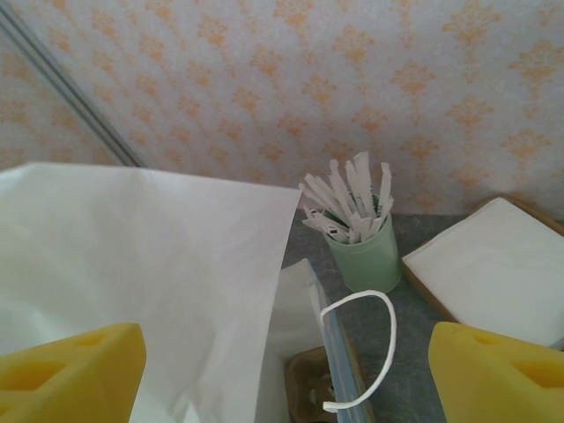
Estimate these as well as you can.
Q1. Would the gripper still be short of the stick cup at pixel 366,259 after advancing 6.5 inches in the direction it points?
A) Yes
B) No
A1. A)

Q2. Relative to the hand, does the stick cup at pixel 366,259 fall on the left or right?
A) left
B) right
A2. B)

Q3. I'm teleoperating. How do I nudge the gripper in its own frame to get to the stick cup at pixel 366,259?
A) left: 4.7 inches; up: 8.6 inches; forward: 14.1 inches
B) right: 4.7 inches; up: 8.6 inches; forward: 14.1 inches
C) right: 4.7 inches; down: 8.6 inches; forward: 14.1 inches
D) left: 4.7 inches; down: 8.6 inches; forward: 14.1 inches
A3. C)

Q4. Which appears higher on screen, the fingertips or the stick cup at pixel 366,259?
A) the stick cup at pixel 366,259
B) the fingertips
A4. A)

